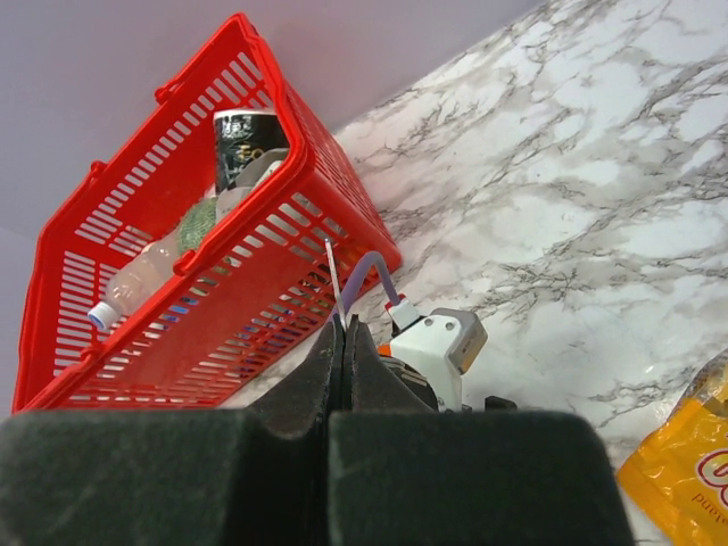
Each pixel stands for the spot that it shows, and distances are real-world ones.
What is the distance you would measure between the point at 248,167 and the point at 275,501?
0.450 m

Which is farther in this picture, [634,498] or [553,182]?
[553,182]

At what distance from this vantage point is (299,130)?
374mm

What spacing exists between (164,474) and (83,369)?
1.596 feet

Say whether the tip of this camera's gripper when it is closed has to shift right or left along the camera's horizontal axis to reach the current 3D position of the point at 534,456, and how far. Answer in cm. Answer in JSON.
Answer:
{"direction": "right", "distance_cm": 1.8}

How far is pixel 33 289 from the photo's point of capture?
23.05 inches

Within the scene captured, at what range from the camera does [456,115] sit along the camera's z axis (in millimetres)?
601

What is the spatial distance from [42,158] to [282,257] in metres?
0.551

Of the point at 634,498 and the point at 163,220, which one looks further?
the point at 163,220

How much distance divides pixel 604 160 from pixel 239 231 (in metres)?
0.374

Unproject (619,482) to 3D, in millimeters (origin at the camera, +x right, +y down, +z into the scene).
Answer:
(194, 160, 340)

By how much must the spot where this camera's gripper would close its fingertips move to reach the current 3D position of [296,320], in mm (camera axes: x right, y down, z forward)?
(-81, 36, 403)

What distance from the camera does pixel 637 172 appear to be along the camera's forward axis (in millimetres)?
437

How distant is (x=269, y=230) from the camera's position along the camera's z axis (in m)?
0.414

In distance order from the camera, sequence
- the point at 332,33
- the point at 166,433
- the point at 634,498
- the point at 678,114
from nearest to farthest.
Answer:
the point at 166,433
the point at 634,498
the point at 678,114
the point at 332,33

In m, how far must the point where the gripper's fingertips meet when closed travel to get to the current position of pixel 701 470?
0.286

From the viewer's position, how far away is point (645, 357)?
0.377 meters

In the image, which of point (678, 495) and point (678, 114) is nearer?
point (678, 495)

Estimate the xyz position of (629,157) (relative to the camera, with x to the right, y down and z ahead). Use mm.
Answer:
(265, -119, 447)

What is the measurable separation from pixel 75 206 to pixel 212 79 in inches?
10.85

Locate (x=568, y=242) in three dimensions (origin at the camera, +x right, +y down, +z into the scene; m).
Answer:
(0.204, -0.033, 0.452)

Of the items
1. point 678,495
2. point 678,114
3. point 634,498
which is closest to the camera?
point 678,495

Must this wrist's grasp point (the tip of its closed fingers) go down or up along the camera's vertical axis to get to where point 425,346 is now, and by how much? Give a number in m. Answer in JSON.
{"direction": "down", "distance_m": 0.029}

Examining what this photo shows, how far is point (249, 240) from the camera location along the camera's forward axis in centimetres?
41.9

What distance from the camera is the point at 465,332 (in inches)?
12.19

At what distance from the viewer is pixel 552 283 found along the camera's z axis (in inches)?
17.54

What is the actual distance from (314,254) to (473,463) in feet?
1.442
